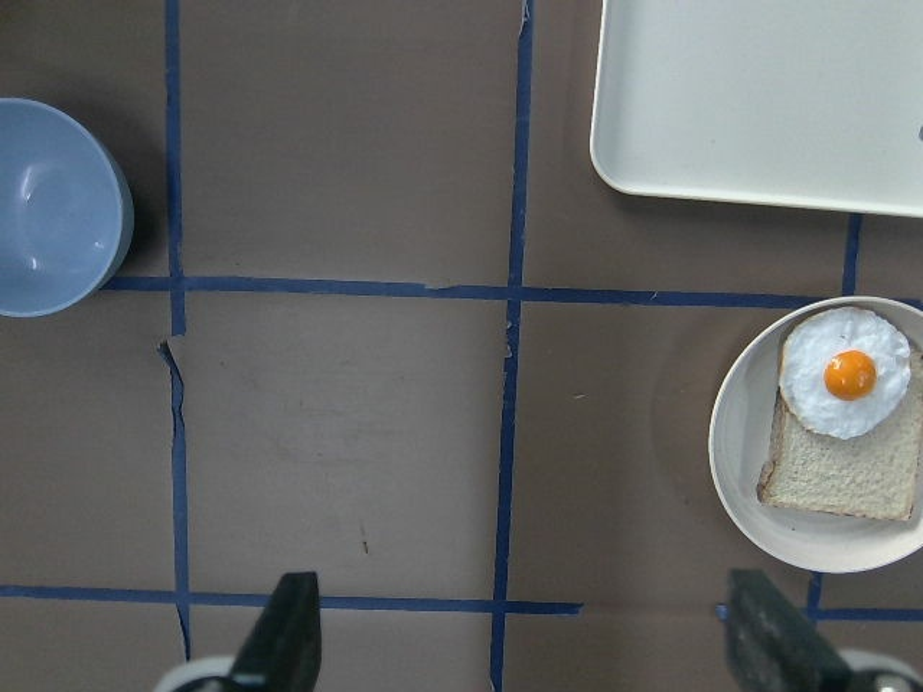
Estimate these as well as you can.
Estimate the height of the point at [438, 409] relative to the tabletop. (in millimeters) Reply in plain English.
Its height is 0 mm.
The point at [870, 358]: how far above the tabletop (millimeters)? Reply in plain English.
Its height is 29 mm.
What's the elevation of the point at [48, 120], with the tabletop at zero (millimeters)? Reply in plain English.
It's 38 mm up.
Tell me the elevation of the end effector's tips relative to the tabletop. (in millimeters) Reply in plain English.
I'd estimate 331 mm.
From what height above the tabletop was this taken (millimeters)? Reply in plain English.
It's 483 mm up.
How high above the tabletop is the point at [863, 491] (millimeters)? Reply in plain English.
It's 19 mm up.
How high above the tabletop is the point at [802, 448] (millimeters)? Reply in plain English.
It's 18 mm up.
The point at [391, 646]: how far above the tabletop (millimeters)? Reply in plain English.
Its height is 0 mm.
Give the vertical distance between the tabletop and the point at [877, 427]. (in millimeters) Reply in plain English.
Its height is 18 mm.
